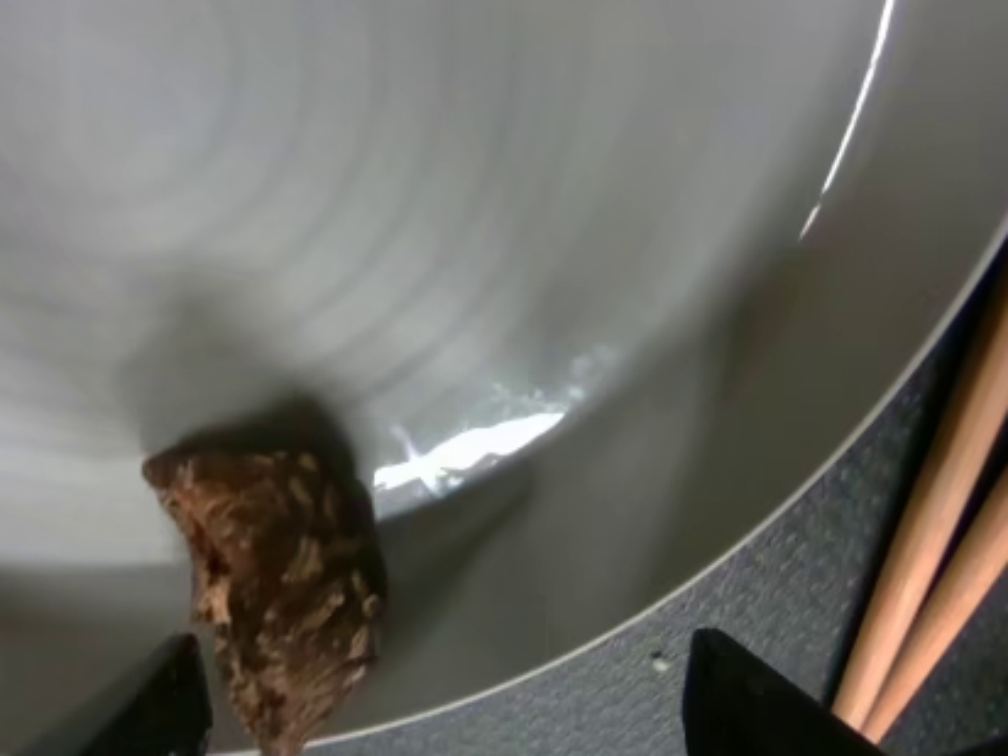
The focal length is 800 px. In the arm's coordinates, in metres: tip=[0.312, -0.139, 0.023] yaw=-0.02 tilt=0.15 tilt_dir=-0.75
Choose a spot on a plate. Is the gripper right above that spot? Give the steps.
Plate: pixel (551, 206)
Going straight down, the gripper lands at: (428, 525)
Gap right in the picture ≈ 0.014 m
Gap up in the picture ≈ 0.048 m
Picture right, in the arm's axes = (cos(yaw), sin(yaw)) = (cos(-0.02), sin(-0.02)) = (1.000, -0.020)
Picture up, in the arm's axes = (-sin(yaw), cos(yaw)) = (0.020, 1.000)
Move = gap right × picture right + gap up × picture up = 0.014 × (1.000, -0.020) + 0.048 × (0.020, 1.000) = (0.015, 0.048) m
Target = tip + move = (0.312, -0.139) + (0.015, 0.048) = (0.327, -0.091) m
Distance to move = √(0.015² + 0.048²) = 0.050 m
Lined up (within 0.02 m)? 0.050 ≥ 0.02, so no
